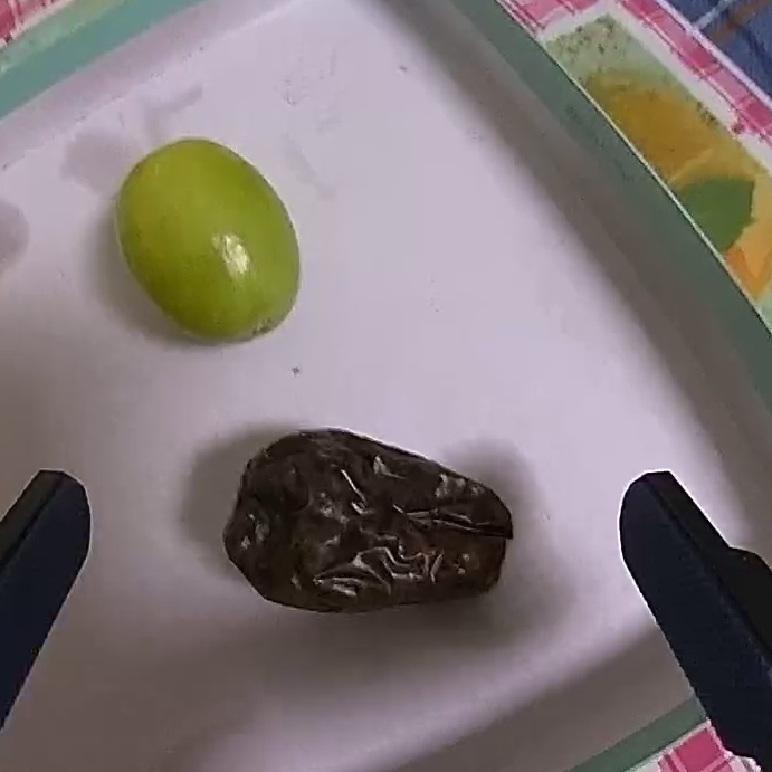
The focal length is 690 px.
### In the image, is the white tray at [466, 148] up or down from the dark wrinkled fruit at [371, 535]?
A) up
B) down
A

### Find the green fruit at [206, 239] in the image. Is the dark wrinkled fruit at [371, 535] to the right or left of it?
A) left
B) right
B

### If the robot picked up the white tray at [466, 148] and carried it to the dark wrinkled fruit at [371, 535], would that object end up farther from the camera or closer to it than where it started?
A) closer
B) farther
A

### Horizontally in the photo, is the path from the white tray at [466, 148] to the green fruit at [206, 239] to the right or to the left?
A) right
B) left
B

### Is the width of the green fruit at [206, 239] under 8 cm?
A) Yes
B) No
A

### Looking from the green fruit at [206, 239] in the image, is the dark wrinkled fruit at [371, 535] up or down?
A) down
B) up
A

